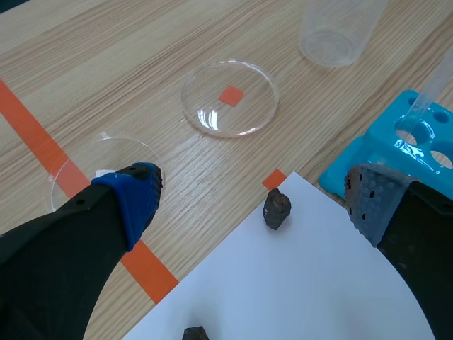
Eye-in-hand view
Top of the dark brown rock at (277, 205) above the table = 0.021 metres
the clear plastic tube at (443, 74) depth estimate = 0.133 metres
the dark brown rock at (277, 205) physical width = 0.023 metres
